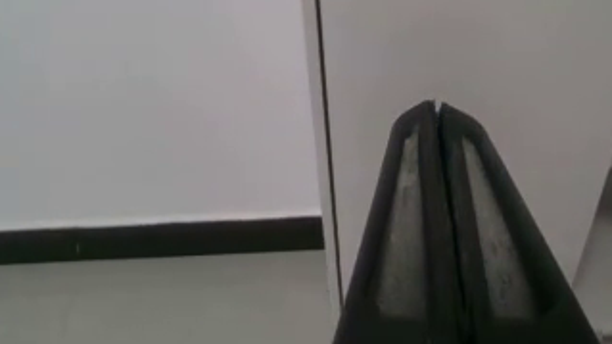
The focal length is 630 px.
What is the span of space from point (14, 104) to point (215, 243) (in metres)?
0.39

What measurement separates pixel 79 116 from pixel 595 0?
2.528 feet

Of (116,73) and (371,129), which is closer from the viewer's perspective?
(371,129)

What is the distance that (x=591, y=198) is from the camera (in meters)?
0.64

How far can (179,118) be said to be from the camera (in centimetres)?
99.5

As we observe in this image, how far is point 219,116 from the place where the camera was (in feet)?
3.25

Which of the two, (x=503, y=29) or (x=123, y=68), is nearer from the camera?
(x=503, y=29)

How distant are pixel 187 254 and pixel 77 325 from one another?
0.687 feet

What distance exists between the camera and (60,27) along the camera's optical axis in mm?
900

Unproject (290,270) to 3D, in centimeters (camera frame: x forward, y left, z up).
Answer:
(115.2, 2.3, -17.5)

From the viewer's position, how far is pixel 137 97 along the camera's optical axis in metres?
0.97

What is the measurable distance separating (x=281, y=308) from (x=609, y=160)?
0.65 meters

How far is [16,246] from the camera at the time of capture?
1.19m

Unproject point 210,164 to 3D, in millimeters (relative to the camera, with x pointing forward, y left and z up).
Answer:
(1059, 152, 13)

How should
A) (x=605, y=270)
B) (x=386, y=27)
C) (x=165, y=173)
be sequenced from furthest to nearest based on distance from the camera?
(x=165, y=173) > (x=605, y=270) > (x=386, y=27)

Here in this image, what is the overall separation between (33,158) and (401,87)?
725mm

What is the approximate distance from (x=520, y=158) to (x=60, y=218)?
2.749 ft

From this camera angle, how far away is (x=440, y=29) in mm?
510

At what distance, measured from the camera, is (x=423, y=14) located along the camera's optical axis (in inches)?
19.71

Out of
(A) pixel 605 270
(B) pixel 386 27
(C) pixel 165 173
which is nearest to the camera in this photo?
(B) pixel 386 27

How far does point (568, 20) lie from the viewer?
0.50 meters

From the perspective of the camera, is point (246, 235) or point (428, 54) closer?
point (428, 54)

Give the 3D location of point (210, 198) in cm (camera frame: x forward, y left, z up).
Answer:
(111.0, 15.9, -4.5)
